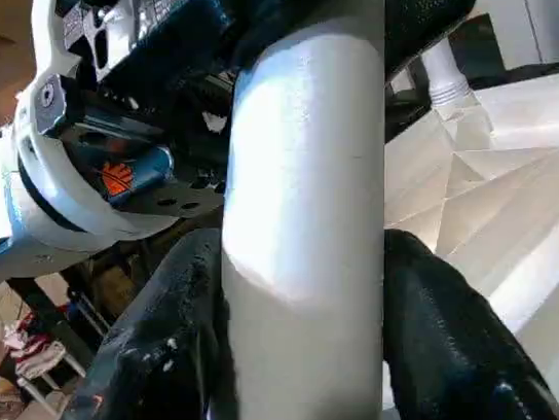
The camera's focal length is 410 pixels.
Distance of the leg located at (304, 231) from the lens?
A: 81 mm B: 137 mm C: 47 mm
A
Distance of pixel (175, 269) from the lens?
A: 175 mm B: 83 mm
B
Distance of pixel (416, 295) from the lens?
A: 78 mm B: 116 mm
A
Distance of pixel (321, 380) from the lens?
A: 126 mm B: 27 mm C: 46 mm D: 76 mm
D
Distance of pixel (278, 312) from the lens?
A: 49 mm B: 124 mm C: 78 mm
C
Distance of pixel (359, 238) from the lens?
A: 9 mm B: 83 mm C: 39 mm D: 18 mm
B
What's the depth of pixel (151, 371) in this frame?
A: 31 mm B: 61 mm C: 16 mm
B
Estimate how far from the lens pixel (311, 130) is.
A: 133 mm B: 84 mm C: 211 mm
B
